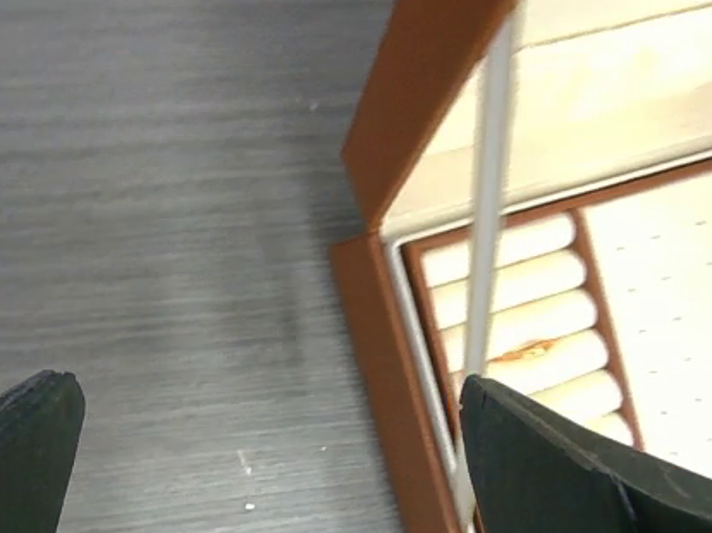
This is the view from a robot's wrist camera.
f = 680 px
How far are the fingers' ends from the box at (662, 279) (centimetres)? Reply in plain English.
About 15.5 cm.
